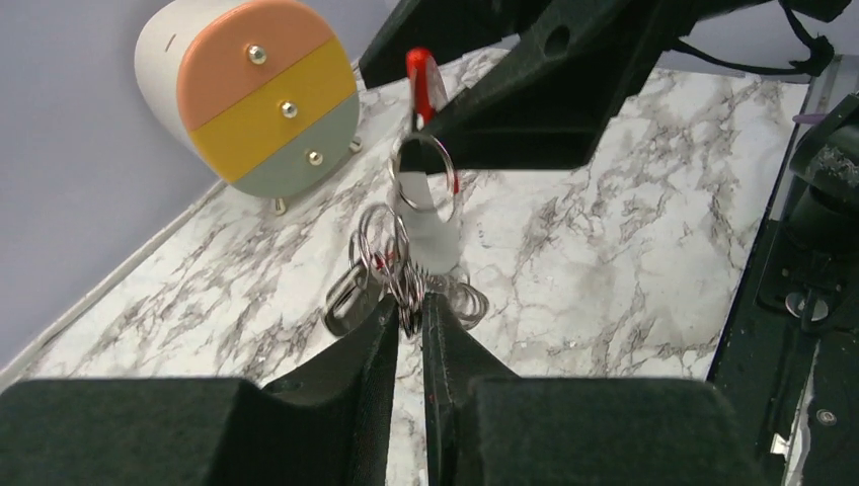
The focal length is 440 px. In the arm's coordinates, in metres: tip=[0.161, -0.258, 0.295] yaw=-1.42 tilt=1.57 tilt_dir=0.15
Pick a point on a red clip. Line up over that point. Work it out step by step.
Red clip: at (421, 68)
Going straight down, the gripper lands at: (500, 484)
Gap right in the picture ≈ 0.014 m (measured in the arm's xy plane; from this camera angle, the point appears left of the landing spot)
Gap up in the picture ≈ 0.069 m
Picture right, in the arm's axes = (cos(yaw), sin(yaw)) = (cos(-1.42), sin(-1.42)) = (0.150, -0.989)
Picture up, in the arm's axes = (-sin(yaw), cos(yaw)) = (0.989, 0.150)
Move = gap right × picture right + gap up × picture up = 0.014 × (0.150, -0.989) + 0.069 × (0.989, 0.150) = (0.070, -0.003) m
New position = tip + move = (0.161, -0.258) + (0.070, -0.003) = (0.231, -0.261) m
Length of the move = √(0.070² + (-0.003)²) = 0.070 m
Lined up already (within 0.02 m)? 0.070 ≥ 0.02, so no
